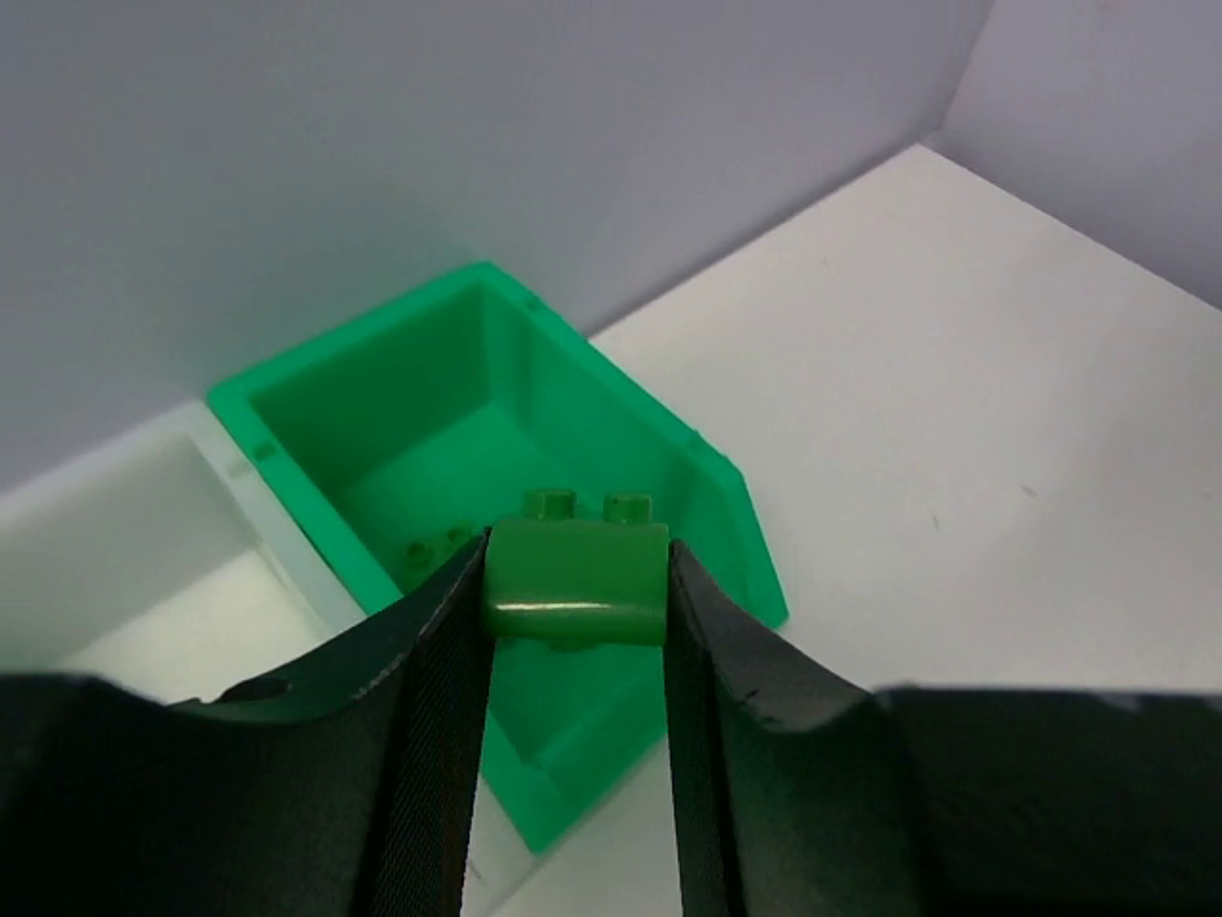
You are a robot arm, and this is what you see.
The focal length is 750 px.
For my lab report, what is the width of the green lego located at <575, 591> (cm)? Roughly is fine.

Roughly 3 centimetres.

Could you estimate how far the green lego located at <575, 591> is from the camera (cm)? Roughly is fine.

Roughly 13 centimetres from the viewpoint.

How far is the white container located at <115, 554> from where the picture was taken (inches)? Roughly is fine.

Approximately 10 inches.

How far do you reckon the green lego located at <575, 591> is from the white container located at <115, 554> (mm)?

That's roughly 213 millimetres.

